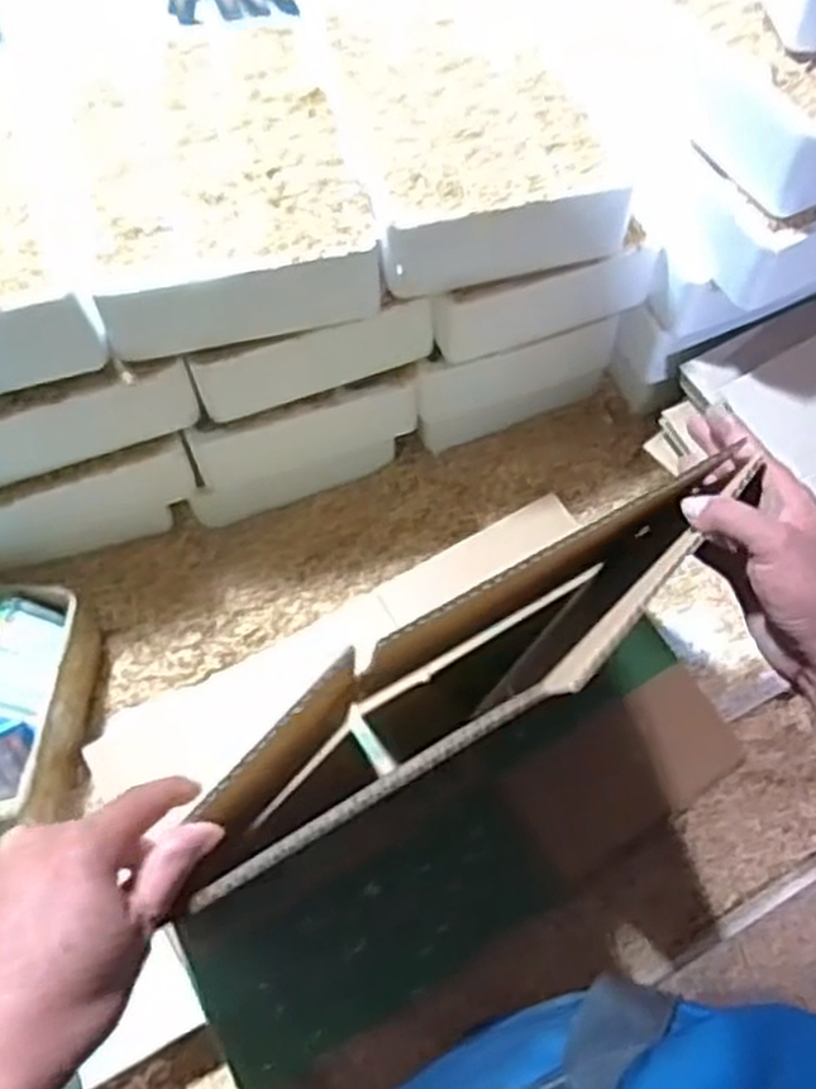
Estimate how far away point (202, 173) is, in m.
0.628
